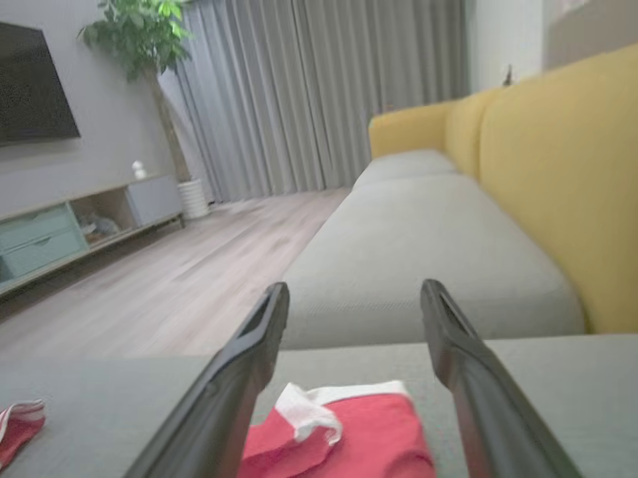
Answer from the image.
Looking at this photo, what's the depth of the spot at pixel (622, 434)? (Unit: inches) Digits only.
8.0
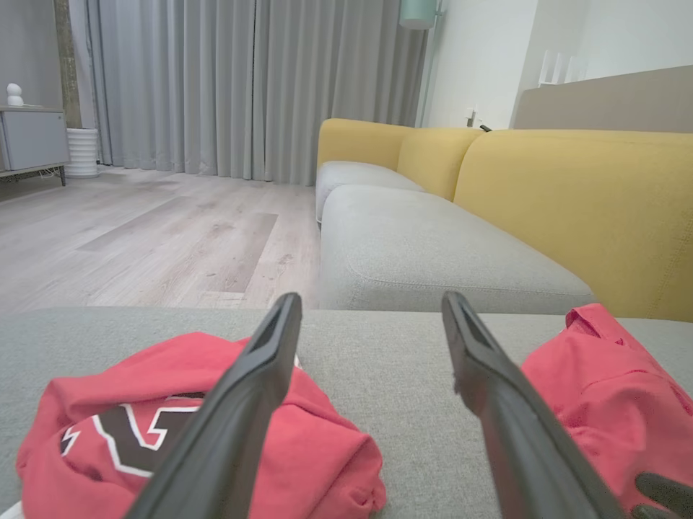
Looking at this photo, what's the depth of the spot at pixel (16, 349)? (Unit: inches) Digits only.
12.6
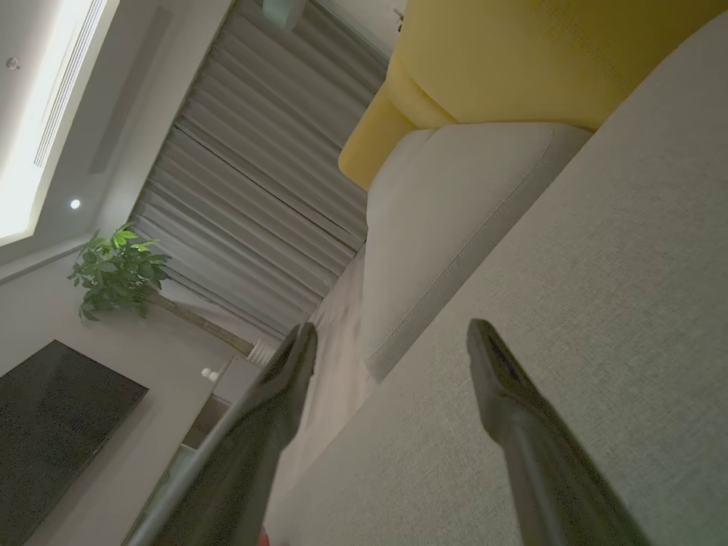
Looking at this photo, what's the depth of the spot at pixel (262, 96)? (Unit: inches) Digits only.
136.0
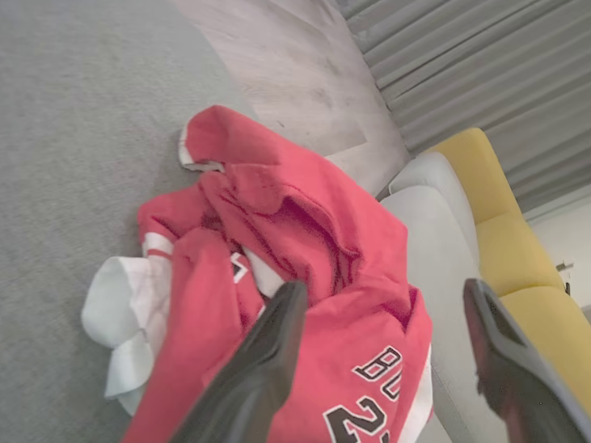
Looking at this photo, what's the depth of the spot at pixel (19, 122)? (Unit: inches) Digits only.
8.0
